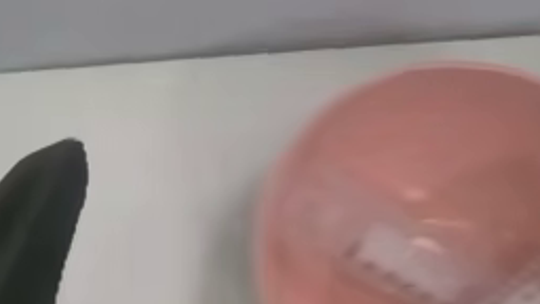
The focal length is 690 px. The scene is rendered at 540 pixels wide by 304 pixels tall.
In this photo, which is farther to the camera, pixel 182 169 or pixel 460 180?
pixel 182 169

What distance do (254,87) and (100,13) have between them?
0.079 m

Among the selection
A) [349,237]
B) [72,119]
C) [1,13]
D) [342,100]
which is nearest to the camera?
[342,100]

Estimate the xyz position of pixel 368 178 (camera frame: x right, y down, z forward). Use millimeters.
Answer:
(39, 11, 274)

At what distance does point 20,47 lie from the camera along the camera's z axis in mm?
315

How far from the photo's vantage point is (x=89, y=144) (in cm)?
31.3

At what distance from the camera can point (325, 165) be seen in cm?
25.5

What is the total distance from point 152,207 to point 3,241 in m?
0.211

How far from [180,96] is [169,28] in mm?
32

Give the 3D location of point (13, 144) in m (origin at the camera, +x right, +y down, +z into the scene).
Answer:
(-0.116, -0.003, 0.311)

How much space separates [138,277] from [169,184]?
45mm

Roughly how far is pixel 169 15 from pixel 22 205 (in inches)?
8.90

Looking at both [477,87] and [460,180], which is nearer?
[477,87]

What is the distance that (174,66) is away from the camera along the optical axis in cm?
33.7

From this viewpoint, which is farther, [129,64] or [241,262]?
[129,64]

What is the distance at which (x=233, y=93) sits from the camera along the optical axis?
33.1 centimetres

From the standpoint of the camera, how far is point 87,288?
281 mm

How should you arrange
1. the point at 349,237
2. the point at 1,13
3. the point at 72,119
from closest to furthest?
1. the point at 349,237
2. the point at 1,13
3. the point at 72,119

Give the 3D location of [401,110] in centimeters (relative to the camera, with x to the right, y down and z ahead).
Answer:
(5.0, -1.5, 26.5)

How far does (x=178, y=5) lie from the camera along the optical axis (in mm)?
306

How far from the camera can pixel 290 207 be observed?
23.6cm

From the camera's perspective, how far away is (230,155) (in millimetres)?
316

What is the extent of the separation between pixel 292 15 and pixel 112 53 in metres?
0.087
